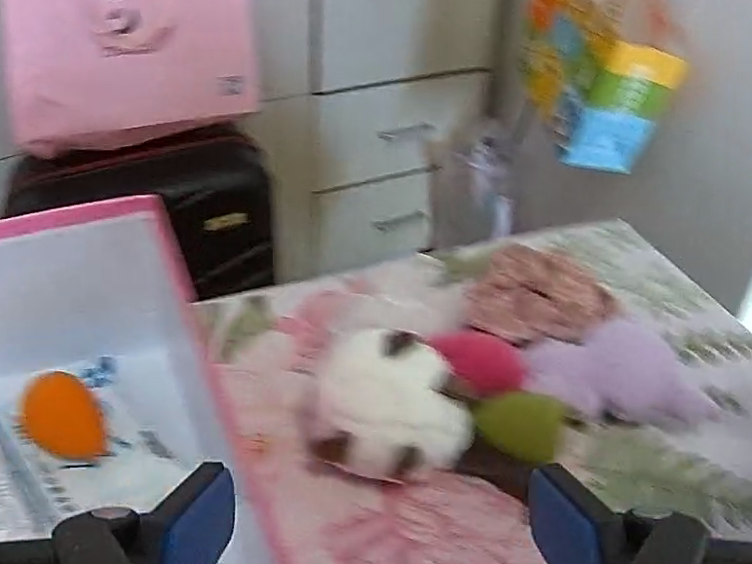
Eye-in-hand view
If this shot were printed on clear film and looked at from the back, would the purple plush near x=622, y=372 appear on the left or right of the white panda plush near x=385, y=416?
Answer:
left
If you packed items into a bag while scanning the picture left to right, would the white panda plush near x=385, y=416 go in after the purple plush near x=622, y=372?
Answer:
no
